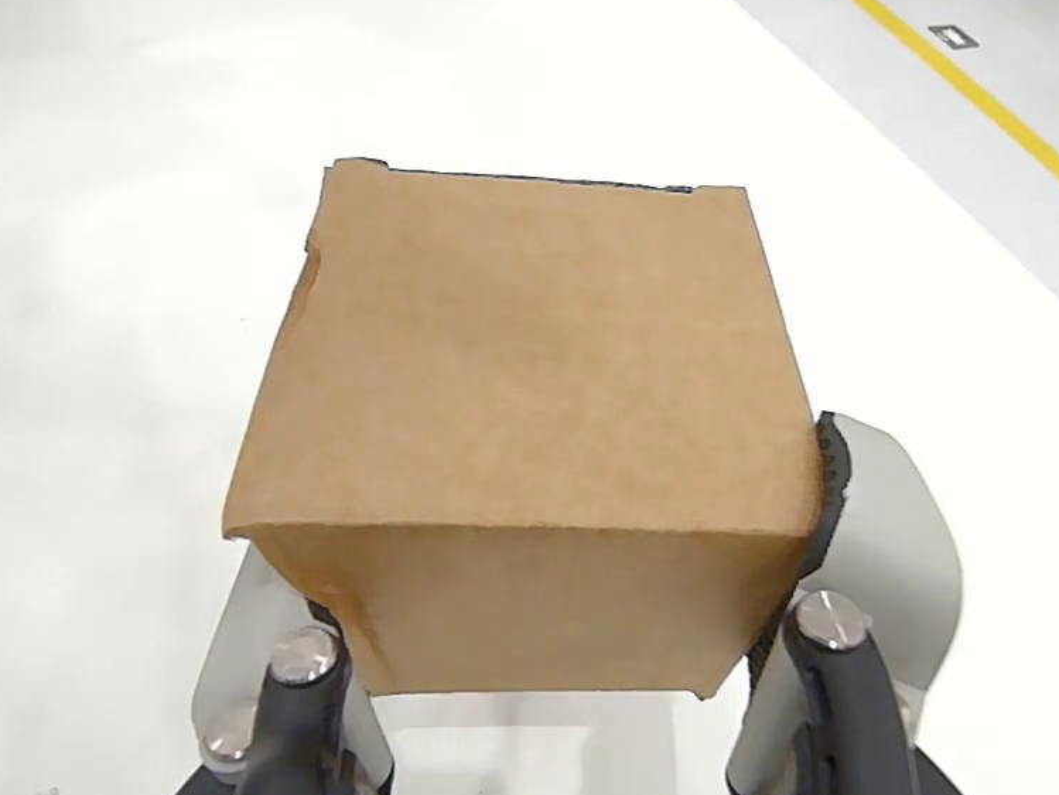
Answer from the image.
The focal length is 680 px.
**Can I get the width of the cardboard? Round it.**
Approx. 8cm

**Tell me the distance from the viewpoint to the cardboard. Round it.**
Approx. 9cm

